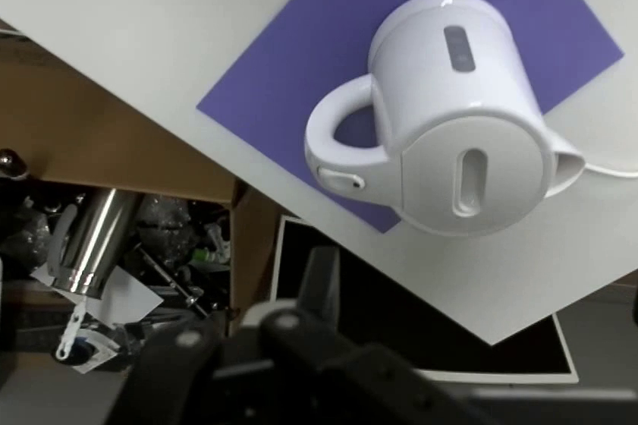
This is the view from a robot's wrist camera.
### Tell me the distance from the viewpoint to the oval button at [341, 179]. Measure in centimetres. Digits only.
39.5

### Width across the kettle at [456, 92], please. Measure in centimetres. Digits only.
17.0

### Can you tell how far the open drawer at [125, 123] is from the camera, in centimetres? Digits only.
100.1

